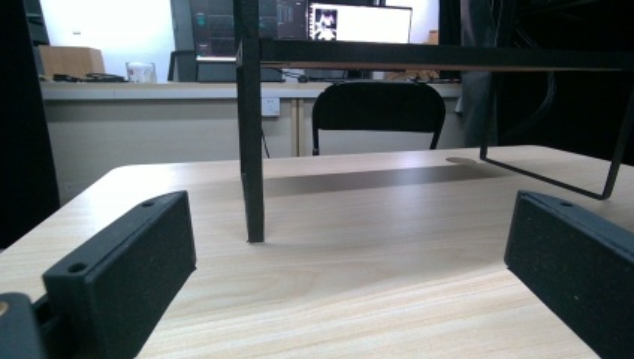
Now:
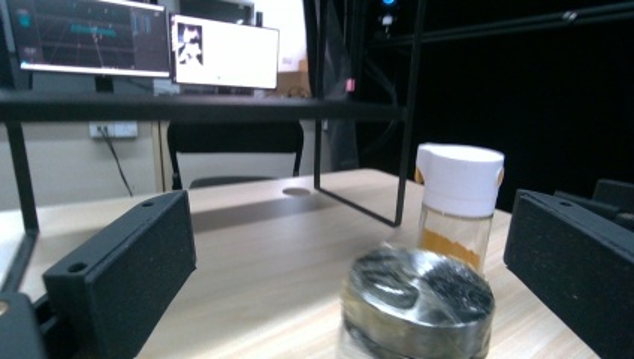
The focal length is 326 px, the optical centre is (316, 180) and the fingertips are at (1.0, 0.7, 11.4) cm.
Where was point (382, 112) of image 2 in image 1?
[587, 60]
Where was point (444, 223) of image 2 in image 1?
out of view
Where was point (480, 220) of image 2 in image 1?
out of view
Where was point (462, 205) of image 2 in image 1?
out of view
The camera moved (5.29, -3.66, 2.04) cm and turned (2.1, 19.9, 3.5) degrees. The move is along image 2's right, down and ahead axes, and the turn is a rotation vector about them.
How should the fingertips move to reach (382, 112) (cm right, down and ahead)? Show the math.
Same point in image 1: (587, 60)
Lens distortion: small
Corrected for the turn = (587, 60) rotated by (-2.1, -19.9, -3.5) degrees = (426, 83)
Parallax in x = 426 - 382 = 44 px
Pixels from centre = 426 - 316 = 110 px
Depth = (focal length * move right - pixels from centre * move ahead) / parallax = (326 * 5.29 - 110 * 2.04) / 44 = (1724.54 - 224.4) / 44 = 1500.14 / 44 = 34.1 cm
Right of the camera = (x - centre x) * depth / focal length = (382 - 316) * 34.1 / 326 = 6.9 cm
Down from the camera = (y - centre y) * depth / focal length = (112 - 180) * 34.1 / 326 = -7.1 cm
From the fingertips = (right, down, depth) - fingertips = (6.9, -7.1, 34.1) - (1.0, 0.7, 11.4) = (5.9, -7.8, 22.7) cm
Would closing now pinch that exact spot? no
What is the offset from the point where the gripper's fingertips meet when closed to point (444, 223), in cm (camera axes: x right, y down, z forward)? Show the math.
Same point in image 1: out of view, so can't triangulate
Estimated depth ≈ 23.3 cm
Right of the camera = (x - centre x) * depth / focal length = (444 - 316) * 23.3 / 326 = 9.1 cm
Down from the camera = (y - centre y) * depth / focal length = (223 - 180) * 23.3 / 326 = 3.1 cm
From the fingertips = (right, down, depth) - fingertips = (9.1, 3.1, 23.3) - (1.0, 0.7, 11.4) = (8.1, 2.4, 11.9) cm
Would closing now pinch that exact spot? no
